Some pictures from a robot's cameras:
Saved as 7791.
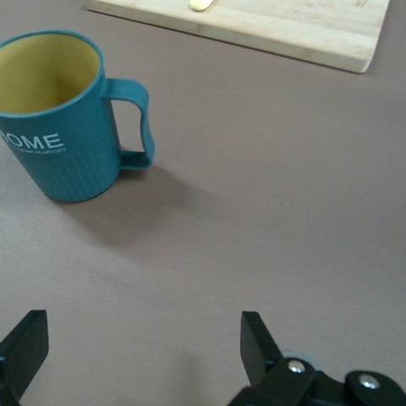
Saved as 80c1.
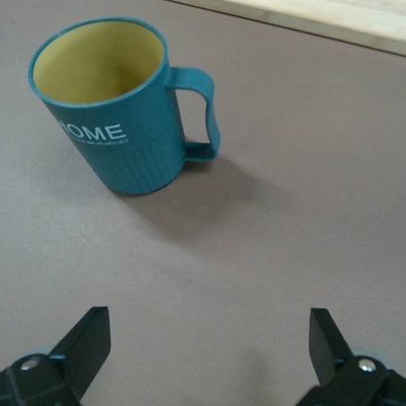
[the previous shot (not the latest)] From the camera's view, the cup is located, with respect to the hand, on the left.
